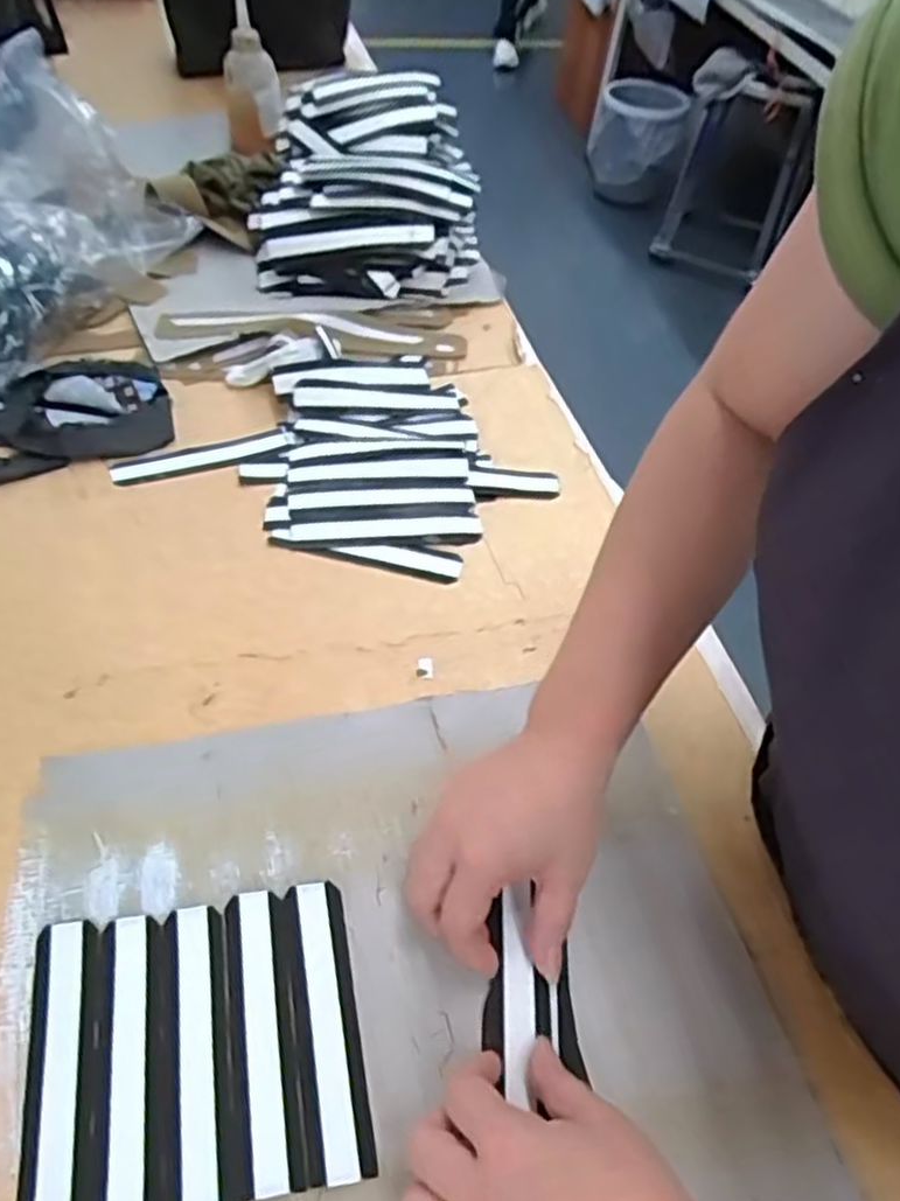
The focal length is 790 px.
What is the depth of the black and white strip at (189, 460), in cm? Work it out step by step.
Edge pixels: (111, 479), (291, 439)
Physical size ~ 15.0 cm
Apparent size = sqrt((291 - 111)**2 + (479 - 439)**2) = 184 px
Distance from the camera = focal length * physical size / apparent size = 790 * 15.0 / 184 = 64.4 cm
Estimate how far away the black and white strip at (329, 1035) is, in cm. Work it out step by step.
Edge pixels: (317, 883), (352, 1183)
Physical size ~ 15.2 cm
Apparent size = sqrt((352 - 317)**2 + (1183 - 883)**2) = 302 px
Distance from the camera = focal length * physical size / apparent size = 790 * 15.2 / 302 = 39.8 cm
